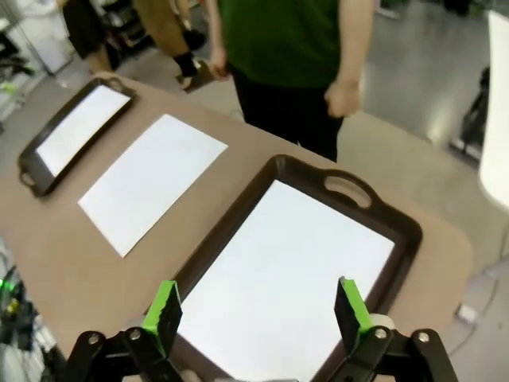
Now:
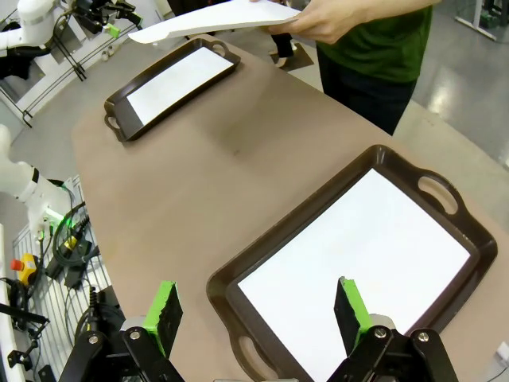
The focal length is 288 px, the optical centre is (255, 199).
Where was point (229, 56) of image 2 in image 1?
[126, 91]
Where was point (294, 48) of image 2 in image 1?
[198, 66]
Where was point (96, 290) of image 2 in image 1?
[46, 349]
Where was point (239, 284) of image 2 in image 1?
hidden
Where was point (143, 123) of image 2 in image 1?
[54, 175]
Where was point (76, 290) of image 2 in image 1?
[30, 351]
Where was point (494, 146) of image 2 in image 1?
[411, 123]
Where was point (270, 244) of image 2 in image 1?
[189, 276]
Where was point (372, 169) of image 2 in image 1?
[275, 180]
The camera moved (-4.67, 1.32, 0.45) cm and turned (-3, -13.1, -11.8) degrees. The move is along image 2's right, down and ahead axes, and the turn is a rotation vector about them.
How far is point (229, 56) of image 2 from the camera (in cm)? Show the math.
Match in image 1: (126, 91)
Lens distortion: too large to triangulate
Depth by eye ≈ 75.7 cm
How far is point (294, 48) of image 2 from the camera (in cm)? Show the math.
Match in image 1: (198, 66)
Lens distortion: too large to triangulate
Depth by eye ≈ 212.8 cm
